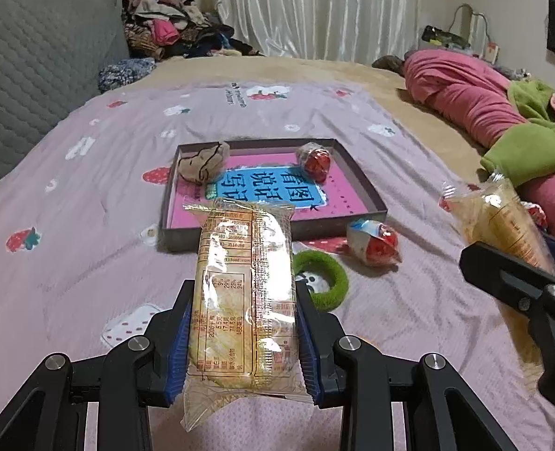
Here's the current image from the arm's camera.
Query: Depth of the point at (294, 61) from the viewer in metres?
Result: ~1.352 metres.
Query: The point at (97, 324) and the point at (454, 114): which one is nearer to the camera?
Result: The point at (97, 324).
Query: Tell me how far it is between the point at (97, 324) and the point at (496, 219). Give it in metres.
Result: ~0.325 metres.
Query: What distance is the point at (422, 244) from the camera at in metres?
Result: ~0.365 metres.
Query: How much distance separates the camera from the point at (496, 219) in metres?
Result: ~0.096 metres.
